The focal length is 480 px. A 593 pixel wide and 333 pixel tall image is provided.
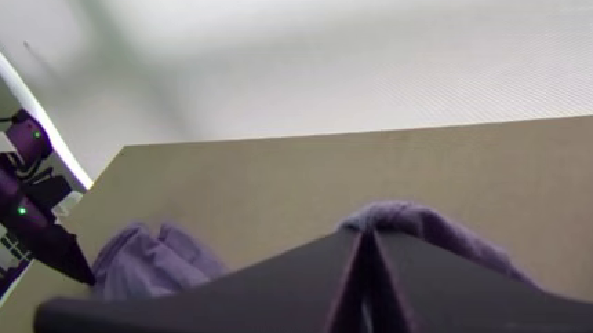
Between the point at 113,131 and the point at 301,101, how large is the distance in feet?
1.69

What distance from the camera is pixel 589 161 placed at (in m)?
0.37

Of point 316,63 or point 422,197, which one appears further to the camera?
point 316,63

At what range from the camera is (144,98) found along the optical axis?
0.84m

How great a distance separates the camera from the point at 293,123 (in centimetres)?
70.4

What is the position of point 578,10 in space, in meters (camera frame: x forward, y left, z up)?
(0.395, -0.280, 0.154)

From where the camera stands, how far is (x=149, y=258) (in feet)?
1.77

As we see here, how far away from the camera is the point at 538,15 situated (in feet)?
1.38

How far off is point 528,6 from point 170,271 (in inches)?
18.74

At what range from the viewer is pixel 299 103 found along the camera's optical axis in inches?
26.30

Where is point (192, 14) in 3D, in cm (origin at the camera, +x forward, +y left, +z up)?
(63.4, 15.2, 21.0)

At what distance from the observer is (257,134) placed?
75.9 centimetres

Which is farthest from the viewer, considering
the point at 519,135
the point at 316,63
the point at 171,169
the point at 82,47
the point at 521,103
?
the point at 82,47

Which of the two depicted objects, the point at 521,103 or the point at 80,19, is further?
the point at 80,19

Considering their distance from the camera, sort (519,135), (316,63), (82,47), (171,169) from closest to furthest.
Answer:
1. (519,135)
2. (316,63)
3. (171,169)
4. (82,47)

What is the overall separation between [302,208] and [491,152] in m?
0.21

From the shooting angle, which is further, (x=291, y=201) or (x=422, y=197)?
(x=291, y=201)

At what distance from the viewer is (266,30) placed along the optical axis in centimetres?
59.8

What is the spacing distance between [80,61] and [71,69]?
5.4cm

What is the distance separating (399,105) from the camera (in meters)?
0.59

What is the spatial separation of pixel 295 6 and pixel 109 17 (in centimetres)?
35.9

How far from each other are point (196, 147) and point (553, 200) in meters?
0.55

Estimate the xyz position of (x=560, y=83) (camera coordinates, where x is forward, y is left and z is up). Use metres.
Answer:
(0.460, -0.291, 0.089)
